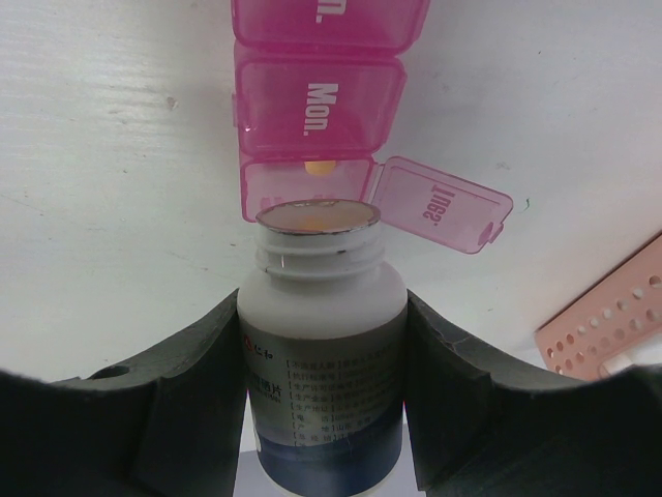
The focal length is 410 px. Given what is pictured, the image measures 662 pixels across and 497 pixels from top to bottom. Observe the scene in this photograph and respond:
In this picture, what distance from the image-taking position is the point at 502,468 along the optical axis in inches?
2.54

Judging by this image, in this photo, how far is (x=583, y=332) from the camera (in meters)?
0.30

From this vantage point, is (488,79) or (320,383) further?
(488,79)

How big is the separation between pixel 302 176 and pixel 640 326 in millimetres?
256

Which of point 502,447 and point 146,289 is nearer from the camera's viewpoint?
point 502,447

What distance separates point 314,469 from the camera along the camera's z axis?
0.361ft

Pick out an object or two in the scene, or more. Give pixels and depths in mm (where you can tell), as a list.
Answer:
- white pill bottle [322, 353]: 98 mm
- orange pill [319, 167]: 128 mm
- magenta-pink pill-box strip [316, 104]

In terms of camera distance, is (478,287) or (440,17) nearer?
(440,17)

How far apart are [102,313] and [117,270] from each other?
1.51 inches

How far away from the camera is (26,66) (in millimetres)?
94

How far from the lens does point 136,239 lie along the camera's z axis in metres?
0.15

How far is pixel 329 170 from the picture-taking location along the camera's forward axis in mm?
130

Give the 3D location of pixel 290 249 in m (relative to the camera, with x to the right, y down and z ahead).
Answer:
(-0.010, 0.000, 0.097)

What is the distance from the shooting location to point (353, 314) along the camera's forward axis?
0.10 m

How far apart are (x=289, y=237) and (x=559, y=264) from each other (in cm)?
22.1

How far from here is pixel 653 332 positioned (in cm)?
24.7

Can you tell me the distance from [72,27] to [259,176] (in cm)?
5.8

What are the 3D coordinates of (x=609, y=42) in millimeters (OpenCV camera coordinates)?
(85, -63, 122)
